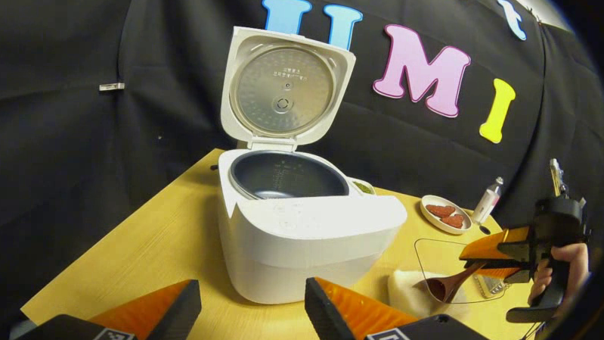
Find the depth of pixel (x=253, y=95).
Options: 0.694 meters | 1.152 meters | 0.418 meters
0.418 meters
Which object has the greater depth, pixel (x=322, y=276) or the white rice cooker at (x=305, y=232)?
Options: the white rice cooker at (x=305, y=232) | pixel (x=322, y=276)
pixel (x=322, y=276)
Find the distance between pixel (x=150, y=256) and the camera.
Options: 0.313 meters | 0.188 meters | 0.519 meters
0.313 meters
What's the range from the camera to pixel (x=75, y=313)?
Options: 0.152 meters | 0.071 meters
0.152 meters
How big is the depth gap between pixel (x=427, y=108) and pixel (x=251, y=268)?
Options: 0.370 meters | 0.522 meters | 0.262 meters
0.522 meters
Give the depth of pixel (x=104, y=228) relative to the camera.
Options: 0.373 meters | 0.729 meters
0.729 meters
